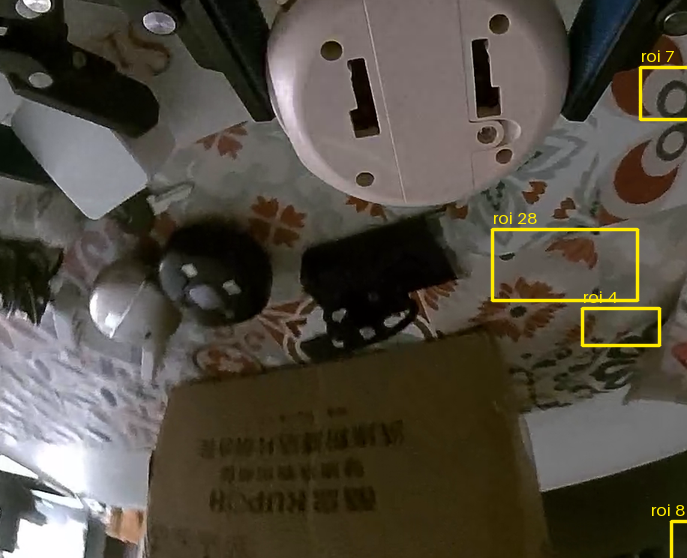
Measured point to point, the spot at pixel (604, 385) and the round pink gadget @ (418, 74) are 0.308 metres apart.
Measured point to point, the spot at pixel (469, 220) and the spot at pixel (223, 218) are 0.108 metres apart.
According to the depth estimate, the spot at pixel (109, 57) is 0.144 metres from the camera.
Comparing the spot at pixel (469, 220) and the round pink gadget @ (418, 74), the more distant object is the spot at pixel (469, 220).
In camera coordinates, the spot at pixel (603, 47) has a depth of 0.072 metres.
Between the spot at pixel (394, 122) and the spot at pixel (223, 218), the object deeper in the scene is the spot at pixel (223, 218).
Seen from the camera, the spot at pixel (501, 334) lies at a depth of 0.253 metres.
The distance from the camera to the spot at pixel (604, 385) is 0.302 metres.
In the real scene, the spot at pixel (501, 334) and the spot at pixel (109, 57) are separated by 0.240 metres, point to point.
